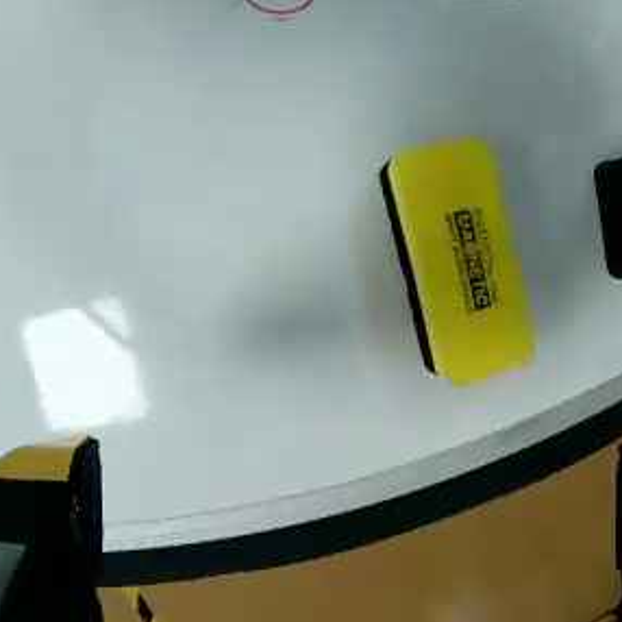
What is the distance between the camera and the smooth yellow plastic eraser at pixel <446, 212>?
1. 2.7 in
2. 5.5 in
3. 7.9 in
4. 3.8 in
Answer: 3.
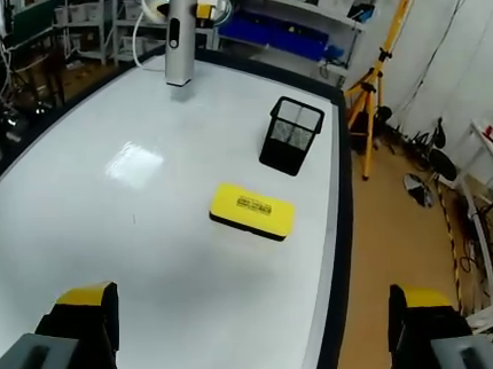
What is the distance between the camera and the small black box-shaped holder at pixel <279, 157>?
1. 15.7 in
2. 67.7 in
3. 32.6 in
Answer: 1.
